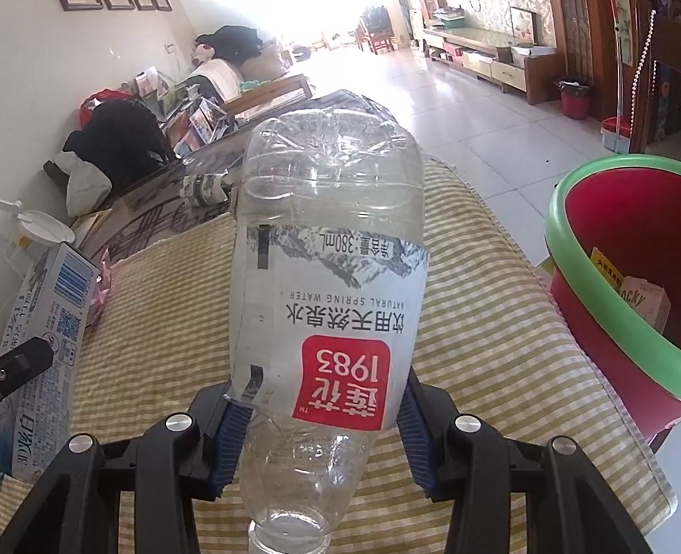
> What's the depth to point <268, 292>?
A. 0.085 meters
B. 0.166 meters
A
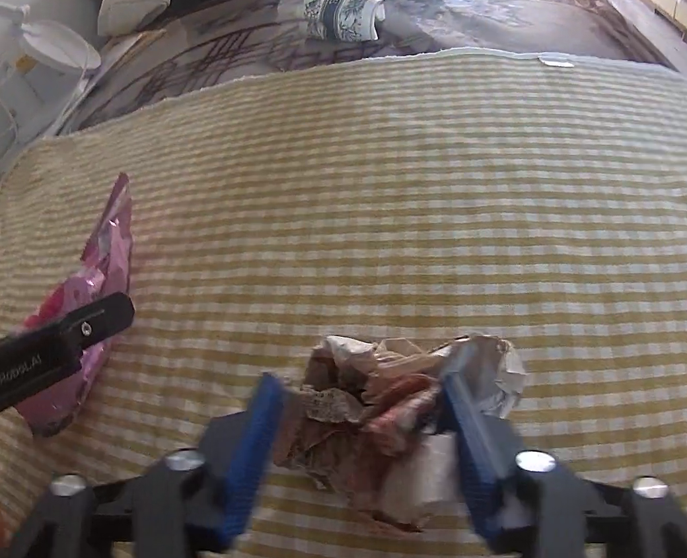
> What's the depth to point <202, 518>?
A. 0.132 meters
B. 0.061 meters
B
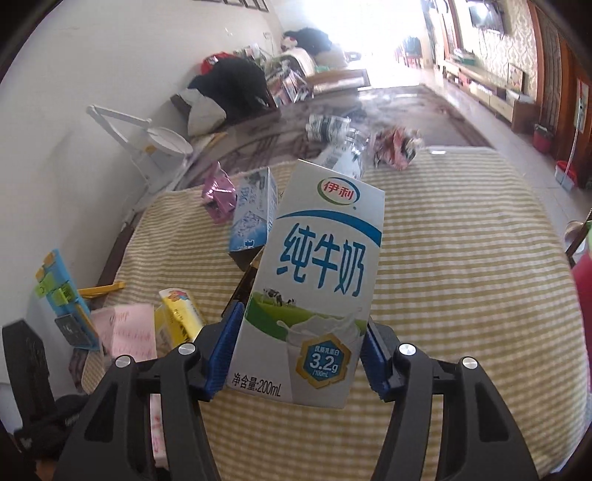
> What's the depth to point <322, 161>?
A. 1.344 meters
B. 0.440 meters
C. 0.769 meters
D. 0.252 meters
D
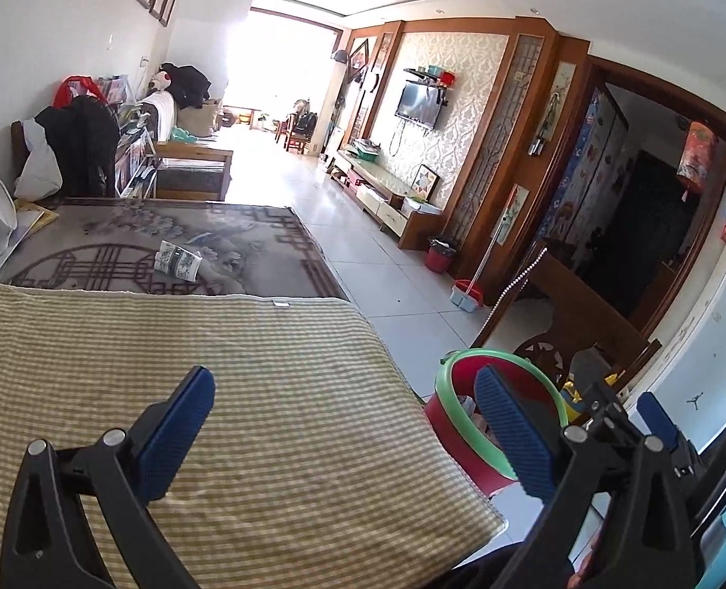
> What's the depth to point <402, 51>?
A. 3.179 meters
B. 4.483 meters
A
